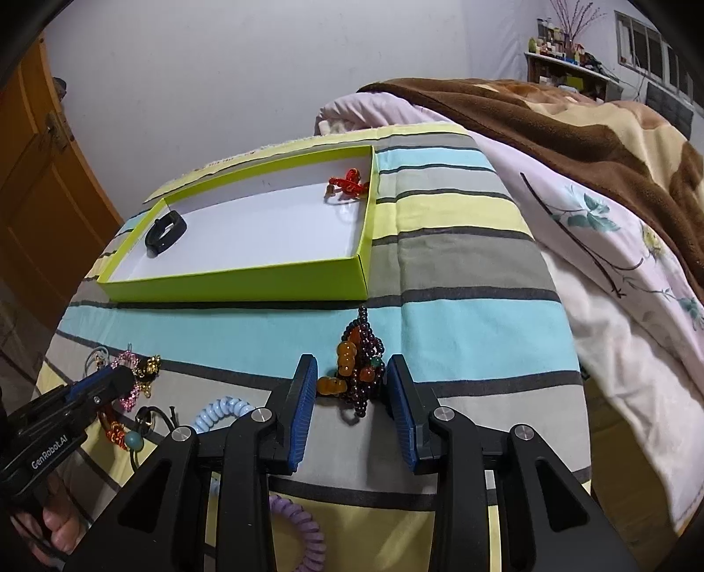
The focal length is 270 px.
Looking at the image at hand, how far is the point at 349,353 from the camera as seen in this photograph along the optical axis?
11.4 centimetres

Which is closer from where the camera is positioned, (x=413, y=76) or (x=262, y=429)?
(x=262, y=429)

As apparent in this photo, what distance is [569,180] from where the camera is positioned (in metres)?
0.265

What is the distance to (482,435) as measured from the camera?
6.9cm

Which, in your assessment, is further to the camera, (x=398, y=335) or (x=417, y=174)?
(x=417, y=174)

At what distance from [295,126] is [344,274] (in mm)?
1279

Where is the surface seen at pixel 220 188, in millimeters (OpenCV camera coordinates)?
(-147, -122, 264)

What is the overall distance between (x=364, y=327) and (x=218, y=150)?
1.300m

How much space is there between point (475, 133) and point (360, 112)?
257 millimetres

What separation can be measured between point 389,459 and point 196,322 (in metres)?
0.152

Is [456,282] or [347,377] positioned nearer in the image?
[347,377]

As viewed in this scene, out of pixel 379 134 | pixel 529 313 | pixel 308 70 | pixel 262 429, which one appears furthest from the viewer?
pixel 308 70

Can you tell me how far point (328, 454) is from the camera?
0.106m

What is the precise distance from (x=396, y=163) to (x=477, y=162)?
0.276 ft

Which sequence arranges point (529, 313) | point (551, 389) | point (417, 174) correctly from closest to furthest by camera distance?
point (551, 389) → point (529, 313) → point (417, 174)

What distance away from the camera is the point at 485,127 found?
39.1 cm

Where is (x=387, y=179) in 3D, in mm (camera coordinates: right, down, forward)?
(34, -106, 229)

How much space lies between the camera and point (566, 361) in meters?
0.103

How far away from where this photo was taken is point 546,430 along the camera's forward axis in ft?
0.285

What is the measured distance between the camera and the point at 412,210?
190 millimetres

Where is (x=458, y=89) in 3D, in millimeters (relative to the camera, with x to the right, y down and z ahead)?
(247, -472, 449)

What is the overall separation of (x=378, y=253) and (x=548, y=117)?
52.4 centimetres

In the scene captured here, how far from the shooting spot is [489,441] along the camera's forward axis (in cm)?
6.6
